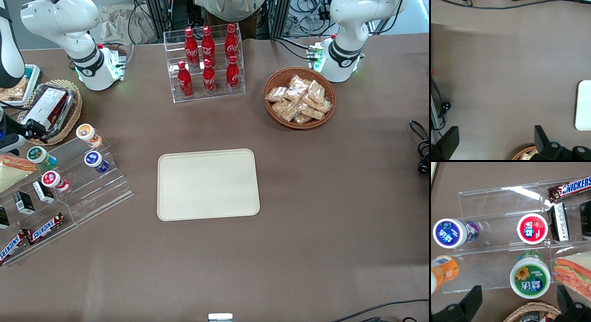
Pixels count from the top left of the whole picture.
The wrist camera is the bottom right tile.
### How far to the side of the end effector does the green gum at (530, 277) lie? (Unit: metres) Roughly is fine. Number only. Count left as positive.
-0.01

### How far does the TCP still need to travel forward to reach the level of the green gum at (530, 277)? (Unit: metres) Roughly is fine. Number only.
0.02

